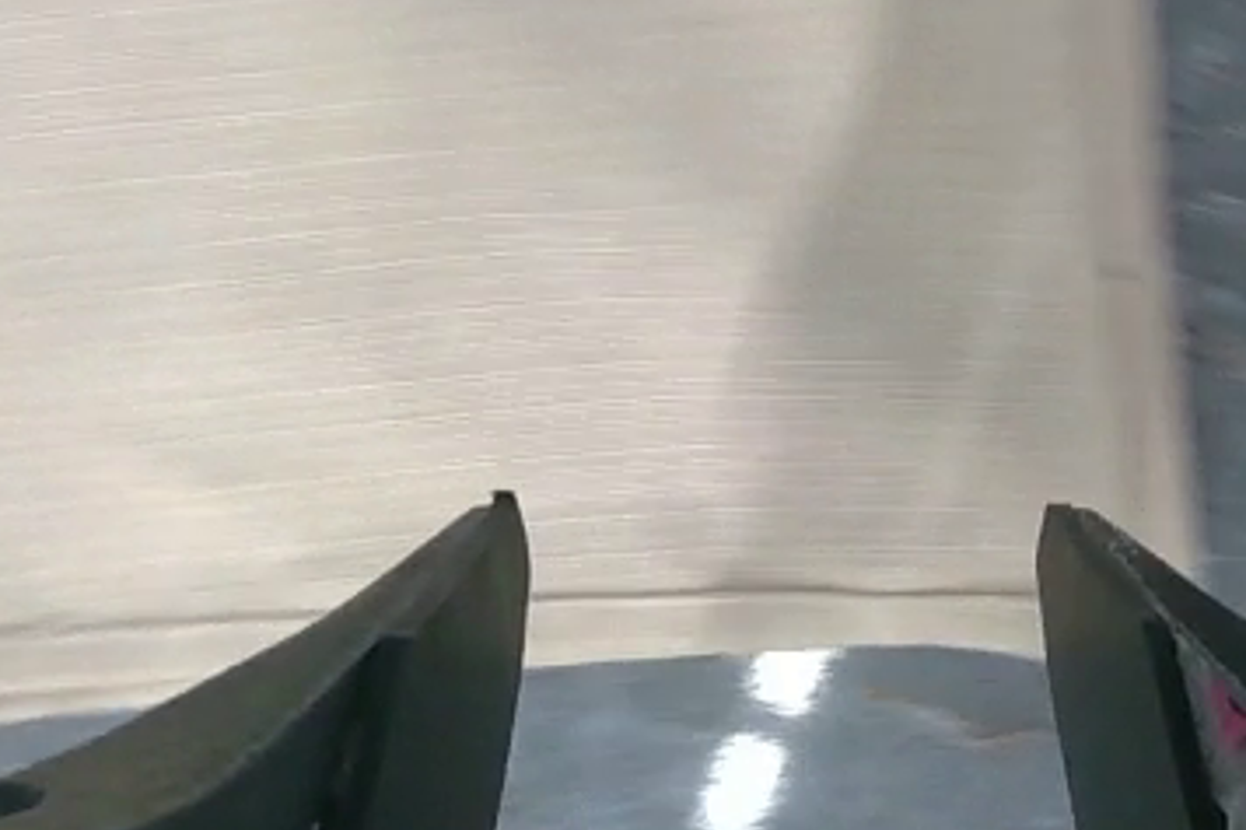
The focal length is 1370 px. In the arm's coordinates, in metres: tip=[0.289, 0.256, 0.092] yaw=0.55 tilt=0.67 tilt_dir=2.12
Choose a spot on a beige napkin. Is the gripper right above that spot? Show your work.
Beige napkin: pixel (372, 12)
Where the gripper would land: (786, 383)
Offset right in the picture ≈ -0.063 m
Offset up in the picture ≈ 0.060 m
Picture right, in the arm's axes = (cos(yaw), sin(yaw)) = (cos(0.55), sin(0.55)) = (0.853, 0.523)
Picture up, in the arm's axes = (-sin(yaw), cos(yaw)) = (-0.523, 0.853)
Move = offset right × picture right + offset up × picture up = -0.063 × (0.853, 0.523) + 0.060 × (-0.523, 0.853) = (-0.085, 0.018) m
Goal = tip + move = (0.289, 0.256) + (-0.085, 0.018) = (0.204, 0.274) m
Length of the move = √((-0.085)² + 0.018²) = 0.087 m
Lined up (within 0.02 m)? 0.087 ≥ 0.02, so no
